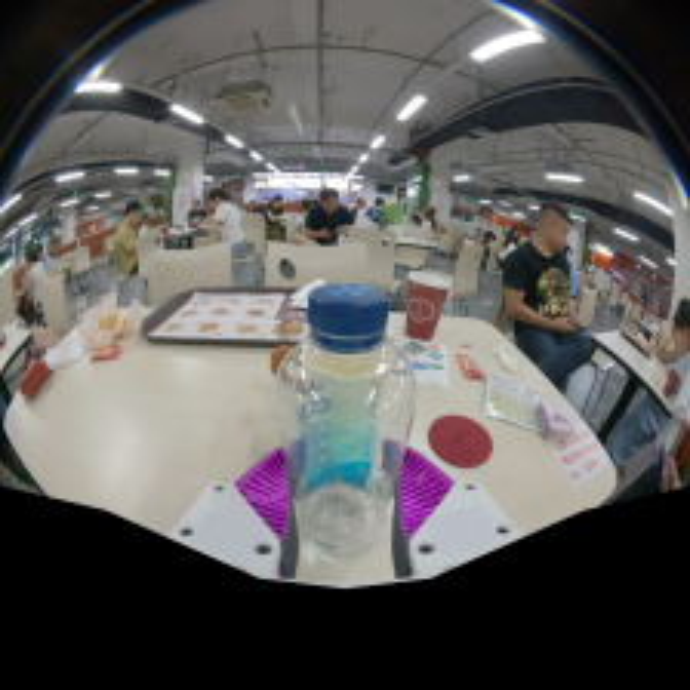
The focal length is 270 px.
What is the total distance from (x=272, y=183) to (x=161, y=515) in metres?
8.16

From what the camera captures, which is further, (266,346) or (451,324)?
(451,324)

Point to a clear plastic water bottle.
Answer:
[346, 417]

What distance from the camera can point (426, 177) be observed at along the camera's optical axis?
5665 millimetres

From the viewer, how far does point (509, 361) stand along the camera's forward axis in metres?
0.49

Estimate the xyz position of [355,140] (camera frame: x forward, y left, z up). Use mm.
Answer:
(5798, -248, 5575)

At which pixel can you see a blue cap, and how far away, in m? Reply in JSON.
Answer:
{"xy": [349, 315], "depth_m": 0.083}

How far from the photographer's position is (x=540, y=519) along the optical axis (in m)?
0.18

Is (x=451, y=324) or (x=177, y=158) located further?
(x=177, y=158)

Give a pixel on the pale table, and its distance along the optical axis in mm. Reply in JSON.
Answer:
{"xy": [155, 417], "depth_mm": 282}

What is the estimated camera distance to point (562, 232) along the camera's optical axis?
0.91m

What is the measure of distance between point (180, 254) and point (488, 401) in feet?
3.27

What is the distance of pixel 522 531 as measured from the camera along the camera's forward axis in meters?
0.18

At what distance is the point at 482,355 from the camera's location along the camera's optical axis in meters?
0.51

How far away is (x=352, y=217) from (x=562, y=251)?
6.524 feet

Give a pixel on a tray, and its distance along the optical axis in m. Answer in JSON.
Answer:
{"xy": [229, 315], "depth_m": 0.559}

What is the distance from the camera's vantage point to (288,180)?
256.43 inches

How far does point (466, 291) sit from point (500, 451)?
187.7 centimetres

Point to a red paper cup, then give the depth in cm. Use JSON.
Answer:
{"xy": [426, 306], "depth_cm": 50.4}

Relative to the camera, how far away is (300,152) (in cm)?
618.3

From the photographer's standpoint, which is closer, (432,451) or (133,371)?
(432,451)

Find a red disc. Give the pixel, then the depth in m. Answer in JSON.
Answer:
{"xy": [460, 442], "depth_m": 0.303}

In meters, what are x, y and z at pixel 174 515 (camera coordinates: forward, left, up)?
(0.174, 0.166, -0.166)
